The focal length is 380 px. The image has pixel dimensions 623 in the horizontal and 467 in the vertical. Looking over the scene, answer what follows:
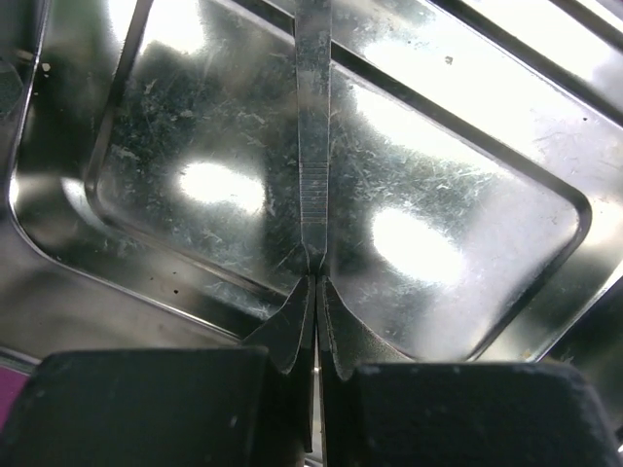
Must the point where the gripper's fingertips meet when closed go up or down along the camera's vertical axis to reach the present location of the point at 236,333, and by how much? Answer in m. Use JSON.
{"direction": "down", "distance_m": 0.022}

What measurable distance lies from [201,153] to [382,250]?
0.07m

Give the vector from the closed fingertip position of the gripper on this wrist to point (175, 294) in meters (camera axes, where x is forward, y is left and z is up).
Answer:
(0.006, 0.057, -0.004)

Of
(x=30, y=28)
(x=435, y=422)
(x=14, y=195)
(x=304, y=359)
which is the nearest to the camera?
(x=435, y=422)

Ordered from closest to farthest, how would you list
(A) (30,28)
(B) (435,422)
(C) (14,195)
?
1. (B) (435,422)
2. (A) (30,28)
3. (C) (14,195)

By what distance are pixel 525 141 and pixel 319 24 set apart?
0.08 m

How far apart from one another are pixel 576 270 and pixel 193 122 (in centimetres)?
15.4

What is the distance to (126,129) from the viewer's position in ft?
0.42

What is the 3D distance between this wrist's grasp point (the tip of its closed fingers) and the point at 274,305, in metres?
0.02

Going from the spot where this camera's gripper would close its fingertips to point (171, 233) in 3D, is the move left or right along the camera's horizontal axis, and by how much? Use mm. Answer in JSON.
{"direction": "left", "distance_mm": 54}

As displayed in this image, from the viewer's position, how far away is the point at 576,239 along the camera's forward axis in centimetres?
14.4

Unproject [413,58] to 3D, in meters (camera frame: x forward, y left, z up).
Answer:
(0.118, -0.029, 0.056)

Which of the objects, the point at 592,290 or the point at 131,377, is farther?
the point at 592,290

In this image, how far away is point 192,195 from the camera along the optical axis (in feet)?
0.45

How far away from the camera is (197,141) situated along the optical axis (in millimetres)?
129

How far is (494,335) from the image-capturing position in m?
0.16

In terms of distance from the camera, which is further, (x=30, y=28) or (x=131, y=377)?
(x=30, y=28)

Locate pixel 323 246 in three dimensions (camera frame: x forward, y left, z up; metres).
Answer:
(0.144, -0.002, -0.003)

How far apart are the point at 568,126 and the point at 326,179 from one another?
0.08 m

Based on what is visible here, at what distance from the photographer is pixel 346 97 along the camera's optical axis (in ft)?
0.40

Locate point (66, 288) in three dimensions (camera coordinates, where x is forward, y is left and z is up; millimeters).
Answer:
(149, 99, -19)

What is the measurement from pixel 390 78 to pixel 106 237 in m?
0.12

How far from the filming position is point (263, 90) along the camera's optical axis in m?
0.12

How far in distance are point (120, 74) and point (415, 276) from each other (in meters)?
0.12

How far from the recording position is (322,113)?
12.5 cm

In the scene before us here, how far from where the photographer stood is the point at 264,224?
14.1 cm

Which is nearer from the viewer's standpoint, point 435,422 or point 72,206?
point 435,422
